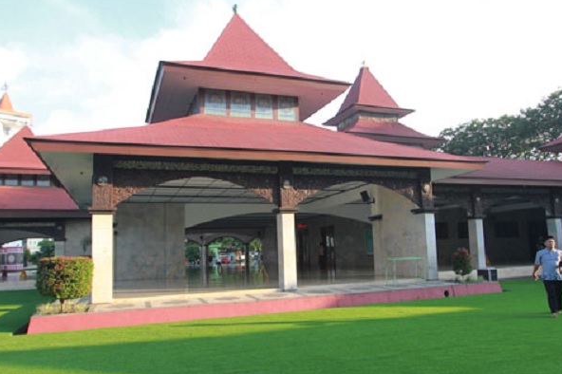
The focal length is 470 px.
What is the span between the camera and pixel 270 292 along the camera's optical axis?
11023 mm

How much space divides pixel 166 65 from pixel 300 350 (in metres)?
8.94

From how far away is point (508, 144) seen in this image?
103ft

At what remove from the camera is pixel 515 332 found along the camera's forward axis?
20.0 feet

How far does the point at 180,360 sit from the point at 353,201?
39.8 feet

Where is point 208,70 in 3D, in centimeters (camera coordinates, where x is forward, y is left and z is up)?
(1247, 189, 302)

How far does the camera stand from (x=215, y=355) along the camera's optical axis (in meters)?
5.45

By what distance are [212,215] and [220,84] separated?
5733 mm

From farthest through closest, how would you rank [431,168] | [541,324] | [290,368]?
[431,168] → [541,324] → [290,368]

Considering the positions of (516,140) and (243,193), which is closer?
(243,193)

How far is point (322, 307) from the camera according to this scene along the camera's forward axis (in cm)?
961

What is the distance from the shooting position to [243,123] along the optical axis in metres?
13.4

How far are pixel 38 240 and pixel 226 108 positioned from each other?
55439 millimetres

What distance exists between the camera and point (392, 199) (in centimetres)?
1473

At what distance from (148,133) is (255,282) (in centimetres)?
680

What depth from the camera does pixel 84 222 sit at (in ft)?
60.0

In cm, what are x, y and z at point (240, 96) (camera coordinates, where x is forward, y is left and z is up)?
(1380, 116, 261)

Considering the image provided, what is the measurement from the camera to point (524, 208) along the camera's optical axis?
2155cm

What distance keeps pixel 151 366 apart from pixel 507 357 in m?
3.75

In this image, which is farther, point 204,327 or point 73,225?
point 73,225

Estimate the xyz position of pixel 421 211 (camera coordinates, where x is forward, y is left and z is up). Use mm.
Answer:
(12914, -3877, -669)

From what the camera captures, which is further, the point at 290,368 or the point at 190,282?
the point at 190,282

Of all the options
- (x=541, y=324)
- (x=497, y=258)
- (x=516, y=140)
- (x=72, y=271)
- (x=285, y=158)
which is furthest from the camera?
(x=516, y=140)
